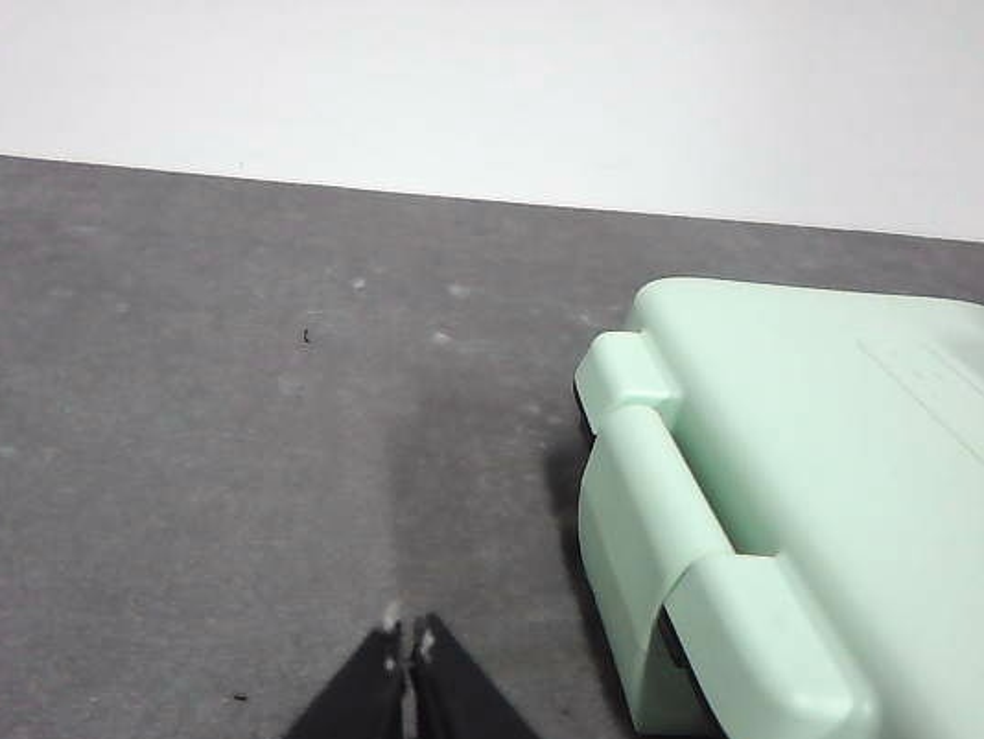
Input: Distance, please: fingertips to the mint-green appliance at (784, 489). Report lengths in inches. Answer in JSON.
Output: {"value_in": 5.3}
